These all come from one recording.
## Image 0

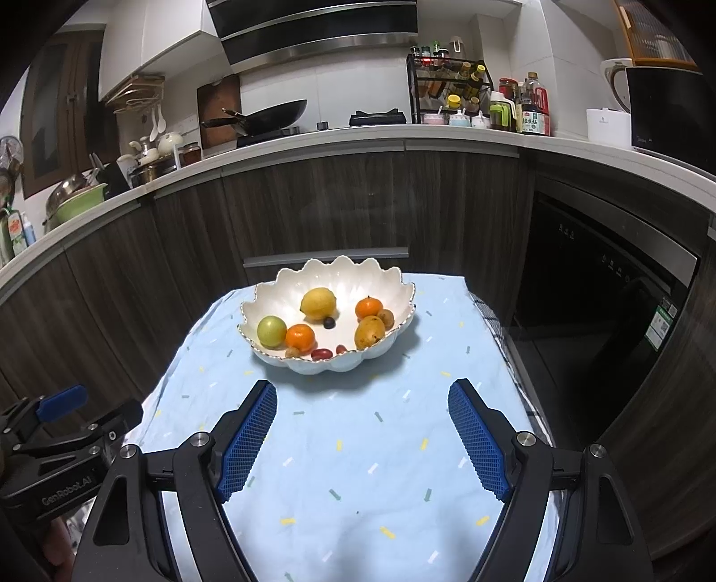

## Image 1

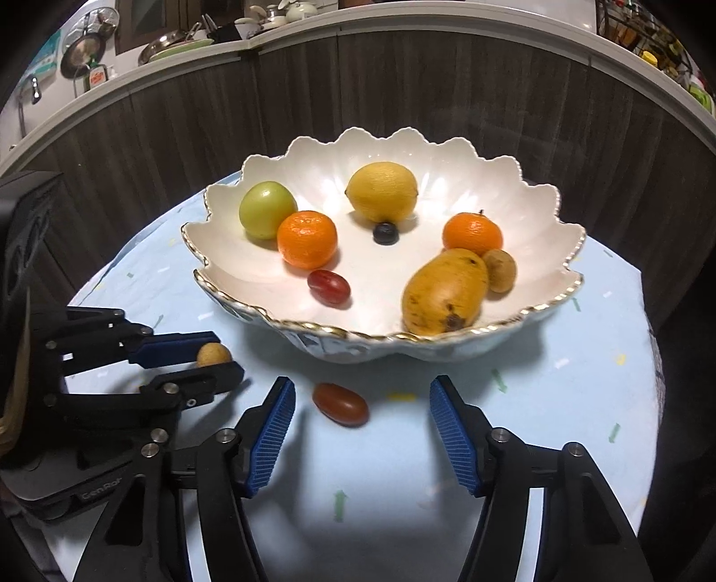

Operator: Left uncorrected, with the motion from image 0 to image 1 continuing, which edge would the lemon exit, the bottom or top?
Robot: top
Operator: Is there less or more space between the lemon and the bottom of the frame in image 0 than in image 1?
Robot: less
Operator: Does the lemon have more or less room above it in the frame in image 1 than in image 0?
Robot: less
